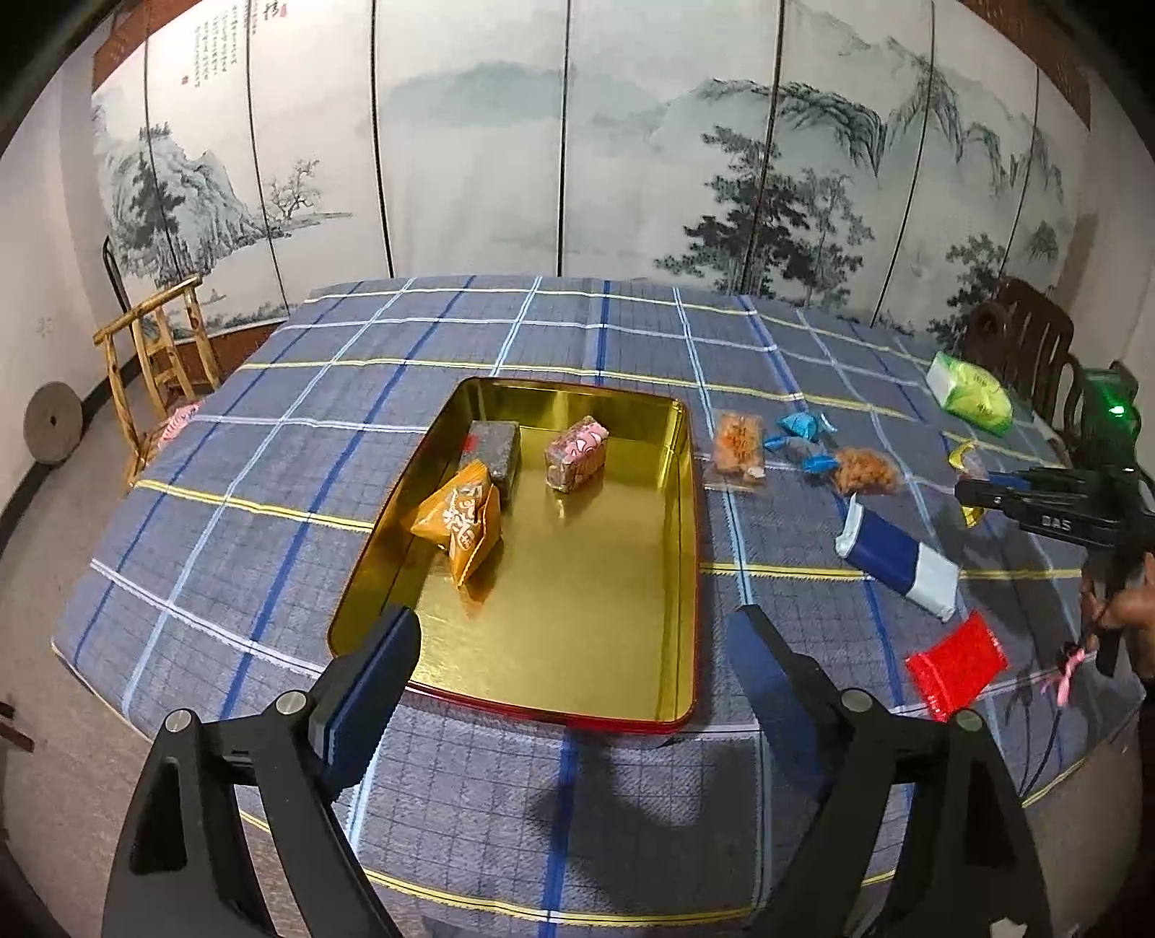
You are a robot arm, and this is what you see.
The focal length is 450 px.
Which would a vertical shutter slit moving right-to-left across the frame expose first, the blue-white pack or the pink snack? the blue-white pack
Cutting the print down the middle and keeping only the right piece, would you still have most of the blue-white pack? yes
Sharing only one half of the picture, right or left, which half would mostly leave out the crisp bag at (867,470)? left
